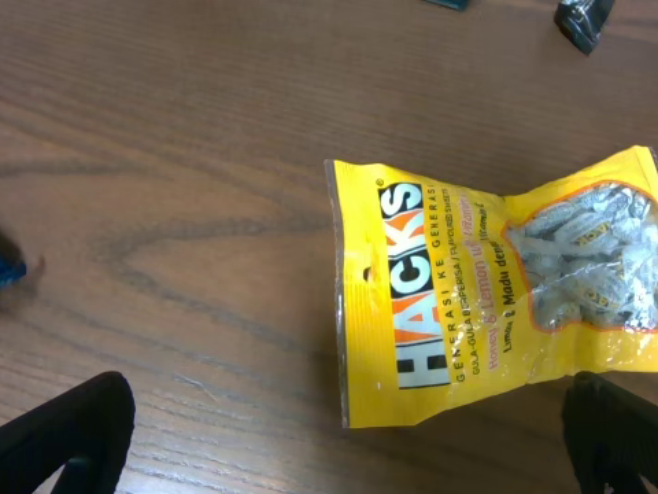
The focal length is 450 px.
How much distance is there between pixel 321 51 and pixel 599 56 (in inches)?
6.82

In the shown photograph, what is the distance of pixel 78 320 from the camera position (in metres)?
0.206

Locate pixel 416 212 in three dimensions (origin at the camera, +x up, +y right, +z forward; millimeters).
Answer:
(15, 37, 189)

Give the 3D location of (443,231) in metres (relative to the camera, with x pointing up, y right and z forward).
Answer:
(0.007, 0.048, 0.184)

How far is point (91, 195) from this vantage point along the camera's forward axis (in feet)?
0.755

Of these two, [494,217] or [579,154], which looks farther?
[579,154]

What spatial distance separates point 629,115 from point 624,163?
2.76 inches

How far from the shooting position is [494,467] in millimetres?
183

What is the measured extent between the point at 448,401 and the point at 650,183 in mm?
140

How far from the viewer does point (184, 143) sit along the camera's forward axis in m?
0.242

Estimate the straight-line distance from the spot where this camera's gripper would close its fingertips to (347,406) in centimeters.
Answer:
8.3

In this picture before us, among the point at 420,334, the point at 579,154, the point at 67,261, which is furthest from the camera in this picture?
the point at 579,154

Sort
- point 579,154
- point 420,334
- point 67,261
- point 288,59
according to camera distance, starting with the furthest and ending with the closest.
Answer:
point 288,59 > point 579,154 > point 67,261 > point 420,334

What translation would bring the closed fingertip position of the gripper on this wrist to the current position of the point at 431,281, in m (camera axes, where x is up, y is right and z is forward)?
(0.020, 0.037, 0.081)

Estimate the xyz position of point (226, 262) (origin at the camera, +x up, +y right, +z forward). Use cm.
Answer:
(-0.8, -4.9, 21.7)

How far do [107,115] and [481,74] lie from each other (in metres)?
0.216

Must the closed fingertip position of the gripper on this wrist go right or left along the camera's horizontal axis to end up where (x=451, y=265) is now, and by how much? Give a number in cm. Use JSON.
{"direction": "right", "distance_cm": 4.6}

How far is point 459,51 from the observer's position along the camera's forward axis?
268 millimetres

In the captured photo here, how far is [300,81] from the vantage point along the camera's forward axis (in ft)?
0.847

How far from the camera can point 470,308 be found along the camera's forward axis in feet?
0.558

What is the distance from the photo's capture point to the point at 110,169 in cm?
23.6

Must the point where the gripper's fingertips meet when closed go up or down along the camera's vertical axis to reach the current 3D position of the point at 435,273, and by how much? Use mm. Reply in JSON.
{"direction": "up", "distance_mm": 24}

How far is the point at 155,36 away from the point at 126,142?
0.250 ft

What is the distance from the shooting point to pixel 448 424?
0.622 ft

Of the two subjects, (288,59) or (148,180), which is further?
(288,59)

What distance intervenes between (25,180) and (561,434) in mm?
285

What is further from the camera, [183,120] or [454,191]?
[183,120]
